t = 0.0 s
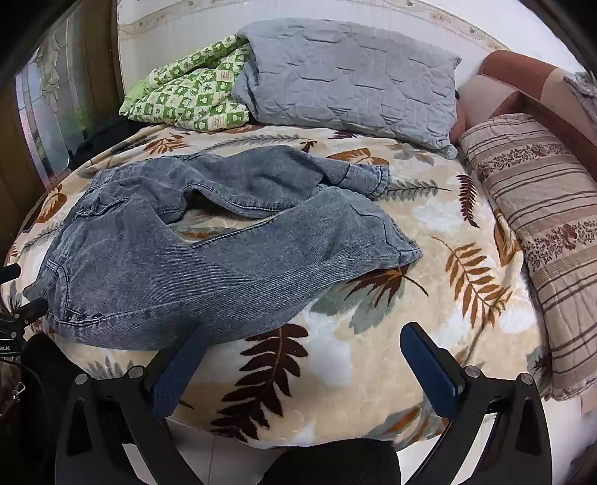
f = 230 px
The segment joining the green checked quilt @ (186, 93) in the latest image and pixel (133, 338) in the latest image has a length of sixty-two centimetres.
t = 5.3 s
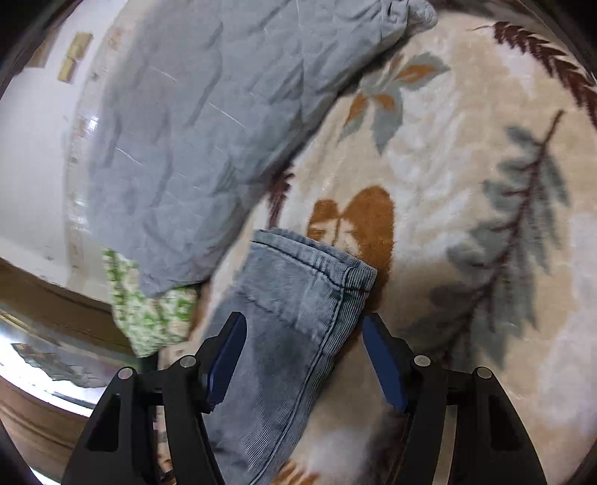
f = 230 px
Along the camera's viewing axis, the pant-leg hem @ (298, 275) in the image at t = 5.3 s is fifteen centimetres out.
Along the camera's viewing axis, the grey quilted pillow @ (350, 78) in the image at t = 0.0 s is forty-four centimetres out.
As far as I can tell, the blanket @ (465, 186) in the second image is ten centimetres from the camera.
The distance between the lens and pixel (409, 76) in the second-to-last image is forty-two centimetres.
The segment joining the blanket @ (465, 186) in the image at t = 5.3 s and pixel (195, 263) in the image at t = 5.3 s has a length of thirty-five centimetres.
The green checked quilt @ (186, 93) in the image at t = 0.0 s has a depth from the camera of forty-five centimetres.
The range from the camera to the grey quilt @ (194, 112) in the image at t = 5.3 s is twenty-one centimetres.
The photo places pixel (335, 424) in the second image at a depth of twelve centimetres.
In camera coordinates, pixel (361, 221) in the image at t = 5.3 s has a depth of sixteen centimetres.
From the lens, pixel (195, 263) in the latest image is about thirty-three centimetres away.
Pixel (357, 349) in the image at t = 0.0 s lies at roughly nineteen centimetres from the camera.
